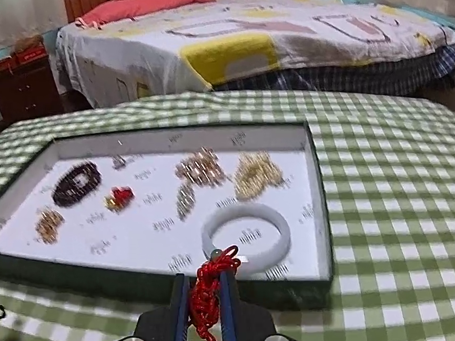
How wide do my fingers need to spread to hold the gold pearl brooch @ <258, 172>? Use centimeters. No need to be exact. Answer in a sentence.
The estimated width of the gold pearl brooch @ <258, 172> is 5 centimeters.
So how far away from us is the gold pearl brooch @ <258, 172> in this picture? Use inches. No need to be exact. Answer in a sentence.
The camera is separated from the gold pearl brooch @ <258, 172> by 12 inches.
